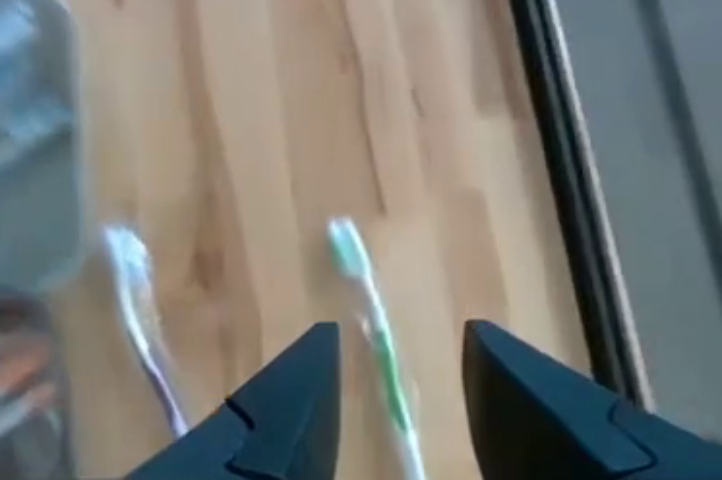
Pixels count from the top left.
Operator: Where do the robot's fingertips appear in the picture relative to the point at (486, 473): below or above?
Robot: Above.
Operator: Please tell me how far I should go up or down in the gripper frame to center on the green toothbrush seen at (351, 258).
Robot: Down 8.0 centimetres.
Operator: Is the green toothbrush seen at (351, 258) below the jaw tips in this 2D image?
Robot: No.
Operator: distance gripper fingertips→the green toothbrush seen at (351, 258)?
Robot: 25.9 centimetres.
